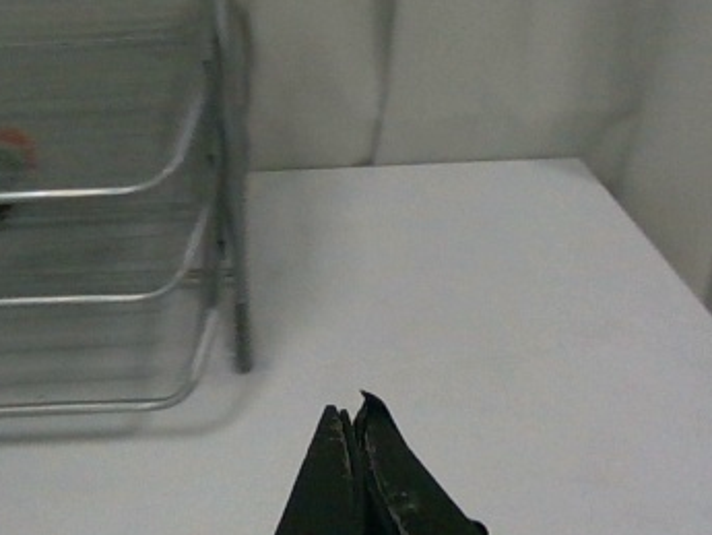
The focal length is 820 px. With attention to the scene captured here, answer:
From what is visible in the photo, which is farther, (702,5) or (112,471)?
(702,5)

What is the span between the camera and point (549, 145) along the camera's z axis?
0.75 m

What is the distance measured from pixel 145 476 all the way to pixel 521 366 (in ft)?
0.79

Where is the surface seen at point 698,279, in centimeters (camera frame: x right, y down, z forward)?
(30.3, 1.0, 77.7)

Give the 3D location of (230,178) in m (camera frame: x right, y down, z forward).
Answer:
(-0.074, -0.052, 0.474)

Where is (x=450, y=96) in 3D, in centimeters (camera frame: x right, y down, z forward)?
(7.9, -14.5, 70.6)

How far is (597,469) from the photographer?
0.46 metres

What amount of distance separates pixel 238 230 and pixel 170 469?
14.2 centimetres

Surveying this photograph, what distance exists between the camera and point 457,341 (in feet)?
1.79

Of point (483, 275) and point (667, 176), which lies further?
point (667, 176)

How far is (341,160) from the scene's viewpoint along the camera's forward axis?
0.73 m

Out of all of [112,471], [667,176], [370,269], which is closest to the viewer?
[112,471]

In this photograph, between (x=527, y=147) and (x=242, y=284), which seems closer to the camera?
(x=242, y=284)

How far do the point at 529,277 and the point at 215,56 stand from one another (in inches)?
11.19

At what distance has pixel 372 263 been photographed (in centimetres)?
61.2

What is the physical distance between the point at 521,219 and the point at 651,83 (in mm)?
169

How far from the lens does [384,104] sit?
703mm

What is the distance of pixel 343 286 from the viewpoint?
58.9 centimetres

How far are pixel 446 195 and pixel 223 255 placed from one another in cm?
25.0

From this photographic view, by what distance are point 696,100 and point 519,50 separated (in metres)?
0.15

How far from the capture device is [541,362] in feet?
1.75

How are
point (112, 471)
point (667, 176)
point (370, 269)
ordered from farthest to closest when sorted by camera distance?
point (667, 176)
point (370, 269)
point (112, 471)

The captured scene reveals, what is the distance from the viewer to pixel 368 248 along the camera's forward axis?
2.067 feet
